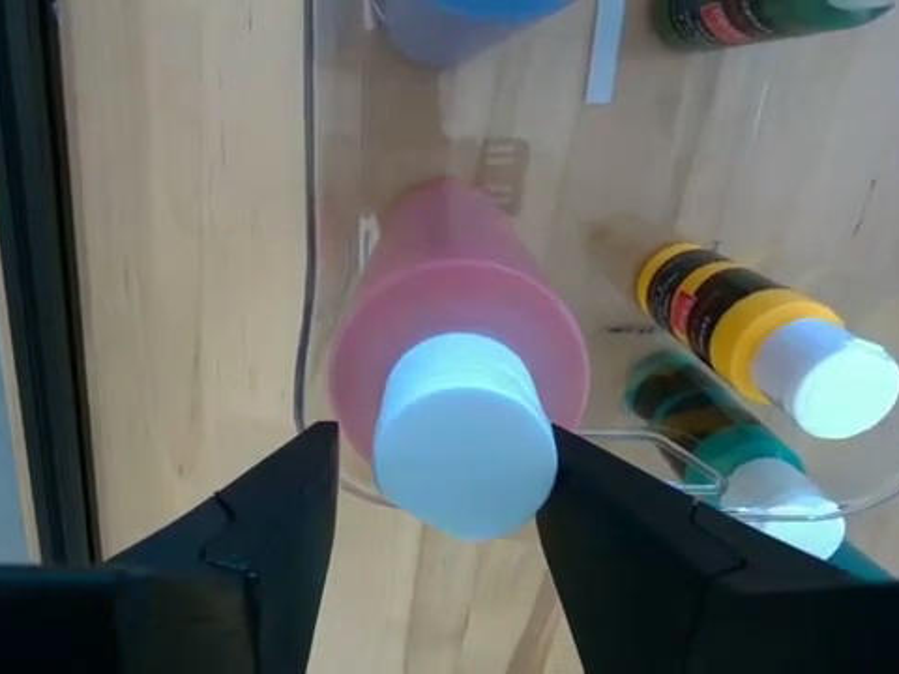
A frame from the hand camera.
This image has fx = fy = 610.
If the two objects were slid sideways until they lined up along the camera's line of sight, which would be blocked from view, the small green bottle at <705, 34> or the pink paint bottle at <459, 354>? The small green bottle.
Viewing this photo on a small screen that starts at the top and scrolls down, which of the small green bottle at <705, 34> or the pink paint bottle at <459, 354> comes into view first? The small green bottle.
If this image had been mistakenly mirrored left-to-right, on which side of the small green bottle at <705, 34> would the pink paint bottle at <459, 354> appear, left or right? Right.
Reading the image from its right edge, does the pink paint bottle at <459, 354> come later than the small green bottle at <705, 34>? Yes.
If the camera may only move in a straight line, which of the pink paint bottle at <459, 354> or the small green bottle at <705, 34> is the shorter trip to bump? The pink paint bottle.
Which has less clearance from the photo's top edge, the pink paint bottle at <459, 354> or the small green bottle at <705, 34>? The small green bottle.
